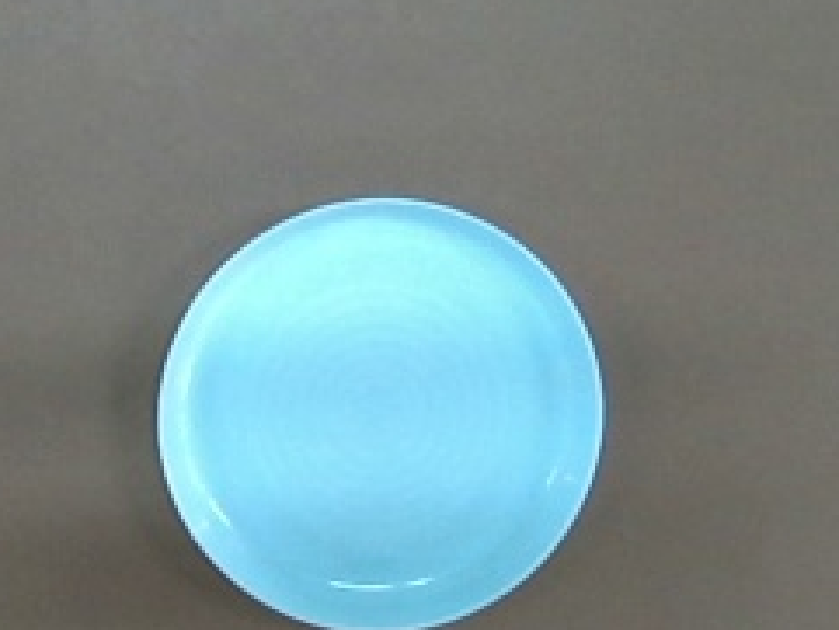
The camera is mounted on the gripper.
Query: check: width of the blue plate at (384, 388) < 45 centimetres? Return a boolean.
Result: True
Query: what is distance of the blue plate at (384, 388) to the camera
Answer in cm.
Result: 57.1 centimetres.
